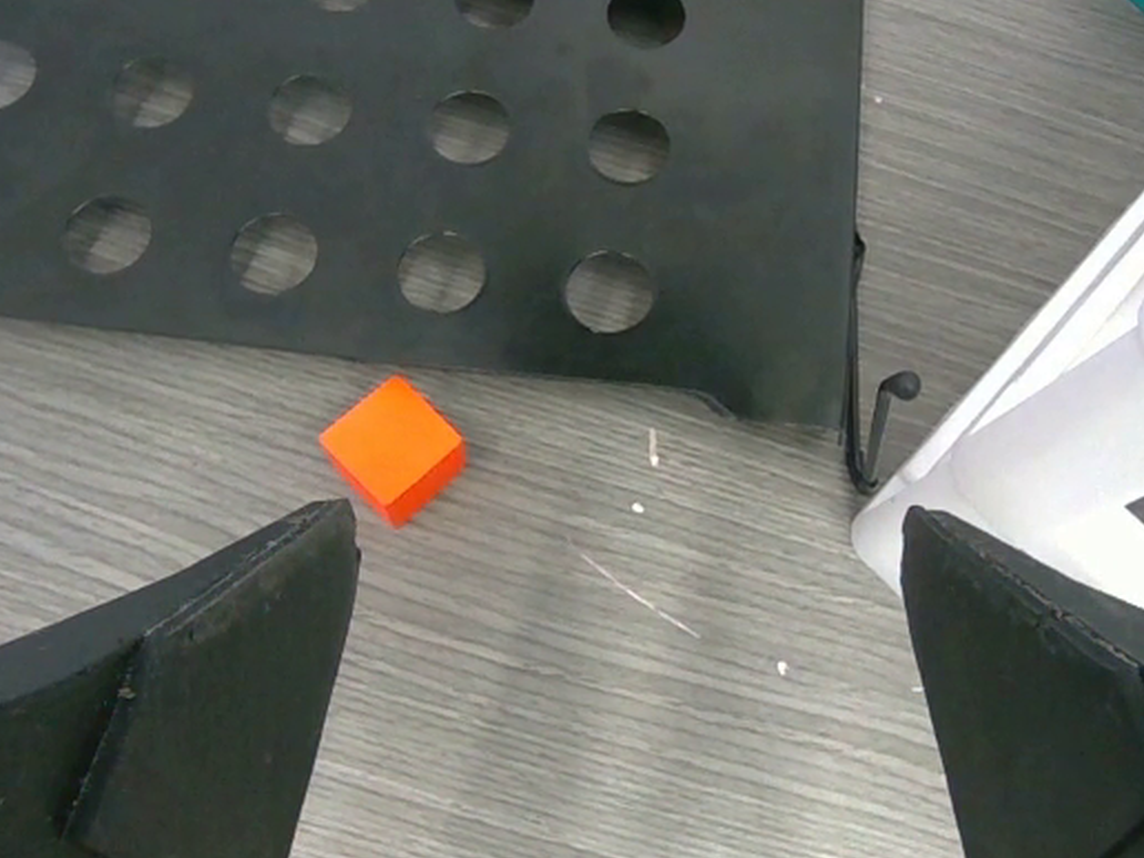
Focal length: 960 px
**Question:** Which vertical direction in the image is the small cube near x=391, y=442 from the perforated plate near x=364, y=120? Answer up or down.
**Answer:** down

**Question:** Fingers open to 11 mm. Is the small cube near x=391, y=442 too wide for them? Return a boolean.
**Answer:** True

